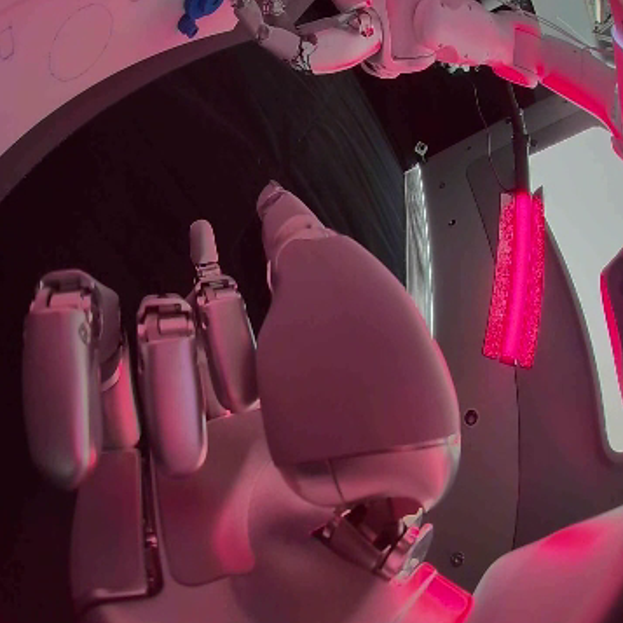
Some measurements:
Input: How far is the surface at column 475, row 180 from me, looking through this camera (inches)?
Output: 78.2
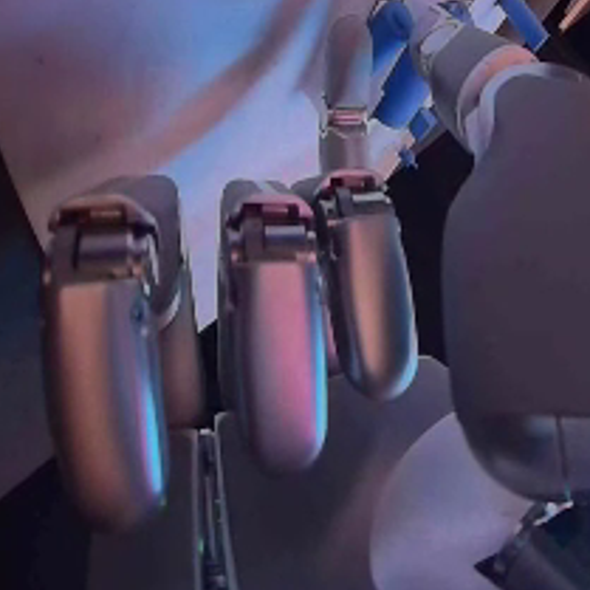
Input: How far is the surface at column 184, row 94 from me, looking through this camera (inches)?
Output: 4.3
